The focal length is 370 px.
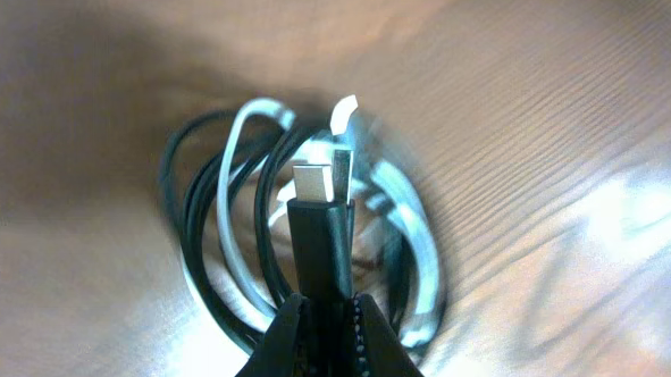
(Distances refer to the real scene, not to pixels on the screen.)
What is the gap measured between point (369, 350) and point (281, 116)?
0.547ft

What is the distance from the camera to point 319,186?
3.35 inches

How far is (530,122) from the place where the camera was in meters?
0.275

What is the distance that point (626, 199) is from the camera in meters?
0.301

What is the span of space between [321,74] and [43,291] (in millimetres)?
182

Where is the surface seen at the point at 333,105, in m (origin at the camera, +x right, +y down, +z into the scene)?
(-0.002, -0.051, 0.224)

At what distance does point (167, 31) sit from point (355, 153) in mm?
125

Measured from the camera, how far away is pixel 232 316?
0.190 m

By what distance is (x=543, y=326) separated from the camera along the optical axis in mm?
262

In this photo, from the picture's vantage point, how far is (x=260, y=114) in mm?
208

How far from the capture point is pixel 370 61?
23.5 cm

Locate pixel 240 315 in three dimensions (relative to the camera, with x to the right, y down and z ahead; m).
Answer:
(-0.051, 0.067, 0.196)

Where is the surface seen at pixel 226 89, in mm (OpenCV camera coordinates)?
(-61, -55, 204)

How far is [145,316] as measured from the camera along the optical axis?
0.182 metres

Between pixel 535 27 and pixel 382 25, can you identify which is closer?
pixel 382 25

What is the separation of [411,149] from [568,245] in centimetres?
14.7

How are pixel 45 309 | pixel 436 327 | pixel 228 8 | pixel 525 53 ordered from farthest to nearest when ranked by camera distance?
pixel 525 53
pixel 436 327
pixel 228 8
pixel 45 309

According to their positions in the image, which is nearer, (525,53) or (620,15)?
(525,53)

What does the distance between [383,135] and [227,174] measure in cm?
9.9

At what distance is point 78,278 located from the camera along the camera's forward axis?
0.569 feet

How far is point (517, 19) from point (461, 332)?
0.232 meters

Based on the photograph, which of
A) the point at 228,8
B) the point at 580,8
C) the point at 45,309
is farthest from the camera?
the point at 580,8

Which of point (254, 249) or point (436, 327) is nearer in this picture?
point (254, 249)
